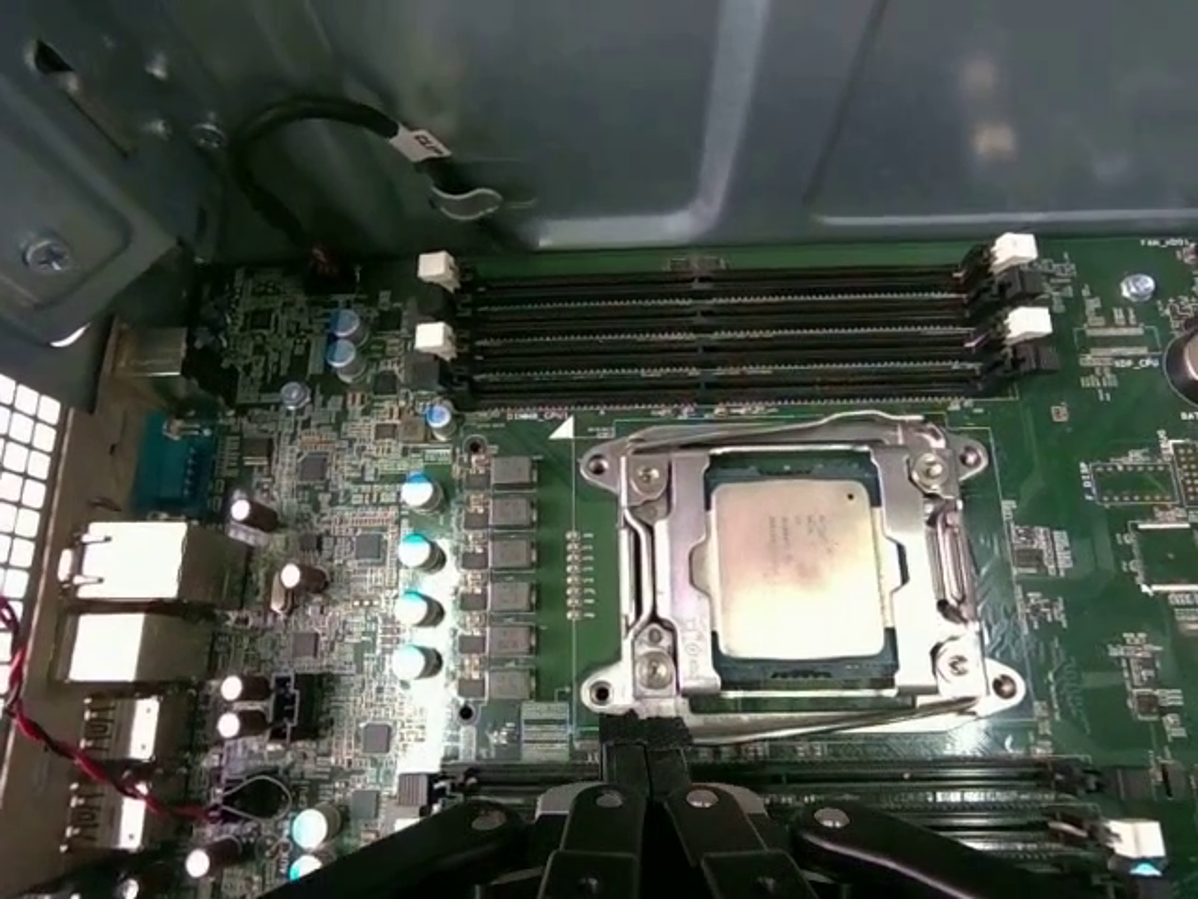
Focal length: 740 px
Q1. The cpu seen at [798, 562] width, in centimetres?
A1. approx. 3.8 centimetres

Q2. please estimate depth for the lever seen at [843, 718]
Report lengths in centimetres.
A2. approx. 17.0 centimetres

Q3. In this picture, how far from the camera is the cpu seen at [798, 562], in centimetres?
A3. approx. 17.4 centimetres

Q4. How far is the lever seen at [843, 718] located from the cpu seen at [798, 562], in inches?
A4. approx. 1.5 inches

